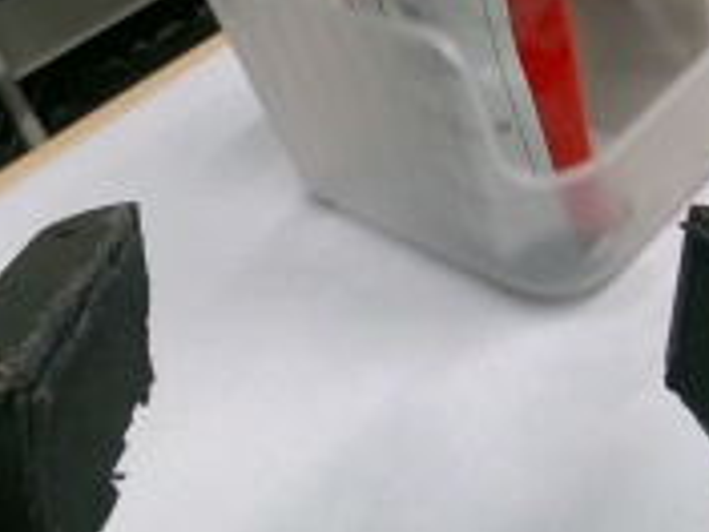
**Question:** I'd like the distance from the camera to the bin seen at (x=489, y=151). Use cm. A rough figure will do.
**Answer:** 21 centimeters

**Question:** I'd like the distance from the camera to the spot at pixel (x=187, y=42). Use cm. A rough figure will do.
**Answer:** 206 centimeters

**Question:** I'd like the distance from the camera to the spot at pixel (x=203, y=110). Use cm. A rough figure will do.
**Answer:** 39 centimeters

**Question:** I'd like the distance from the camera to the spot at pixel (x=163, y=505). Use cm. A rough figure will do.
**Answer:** 24 centimeters

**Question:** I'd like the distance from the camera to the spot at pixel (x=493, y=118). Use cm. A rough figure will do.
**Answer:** 21 centimeters

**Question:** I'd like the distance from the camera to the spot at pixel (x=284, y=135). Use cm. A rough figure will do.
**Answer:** 29 centimeters

